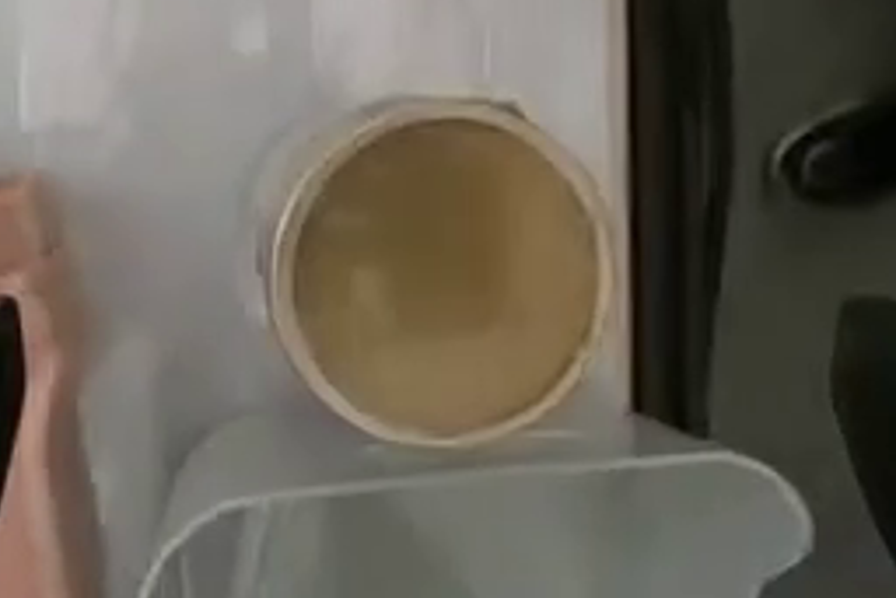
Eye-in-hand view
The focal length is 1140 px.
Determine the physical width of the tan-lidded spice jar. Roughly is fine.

roughly 6 cm

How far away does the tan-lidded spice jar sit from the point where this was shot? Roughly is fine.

roughly 19 cm

